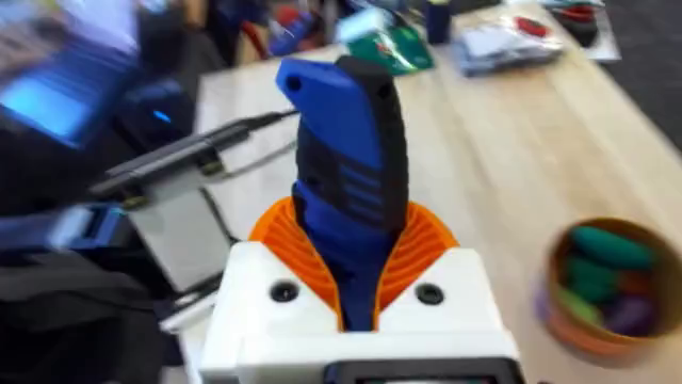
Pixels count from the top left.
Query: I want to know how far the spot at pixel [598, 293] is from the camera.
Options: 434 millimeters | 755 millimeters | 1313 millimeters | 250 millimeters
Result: 434 millimeters
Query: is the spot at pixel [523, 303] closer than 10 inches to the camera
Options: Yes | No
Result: No
